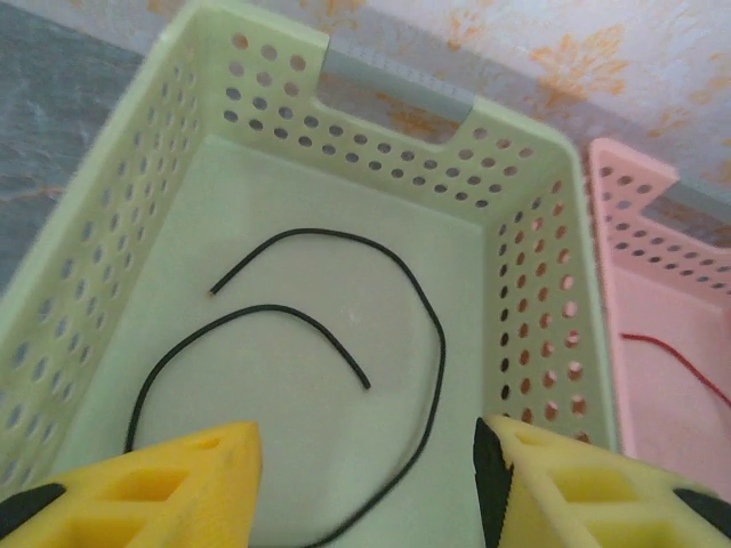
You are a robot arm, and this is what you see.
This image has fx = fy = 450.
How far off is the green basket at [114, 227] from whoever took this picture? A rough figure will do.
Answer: Around 17 centimetres.
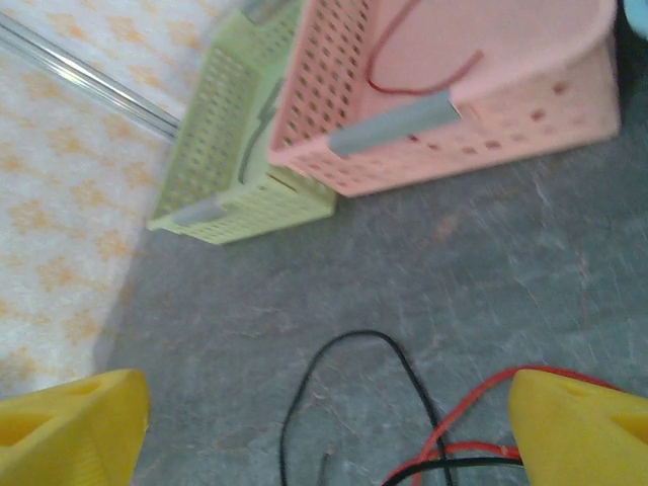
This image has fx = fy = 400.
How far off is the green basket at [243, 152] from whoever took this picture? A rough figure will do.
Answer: Around 51 centimetres.
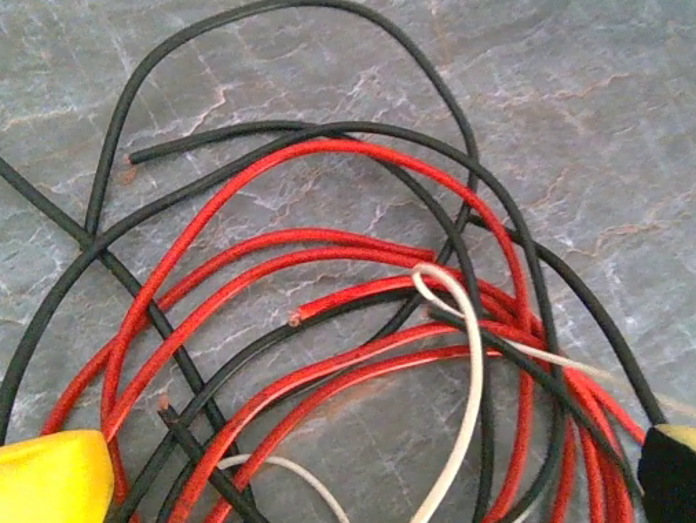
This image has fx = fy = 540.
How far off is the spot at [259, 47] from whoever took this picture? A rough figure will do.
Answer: Around 17 centimetres.
